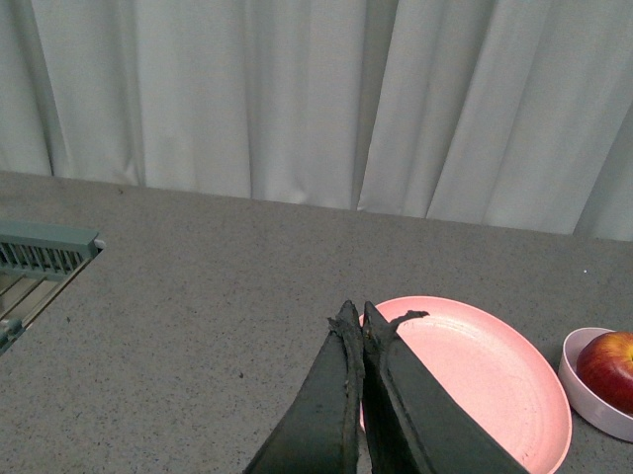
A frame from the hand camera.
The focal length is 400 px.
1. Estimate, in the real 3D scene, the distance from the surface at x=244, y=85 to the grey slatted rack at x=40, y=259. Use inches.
about 17.0 inches
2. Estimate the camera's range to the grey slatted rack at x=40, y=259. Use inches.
about 24.7 inches
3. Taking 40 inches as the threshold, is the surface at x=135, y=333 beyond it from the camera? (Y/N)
N
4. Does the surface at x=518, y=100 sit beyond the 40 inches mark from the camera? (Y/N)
N
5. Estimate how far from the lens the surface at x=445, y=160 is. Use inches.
about 25.5 inches
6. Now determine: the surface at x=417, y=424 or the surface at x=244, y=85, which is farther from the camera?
the surface at x=244, y=85
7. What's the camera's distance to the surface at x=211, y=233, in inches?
about 25.0 inches
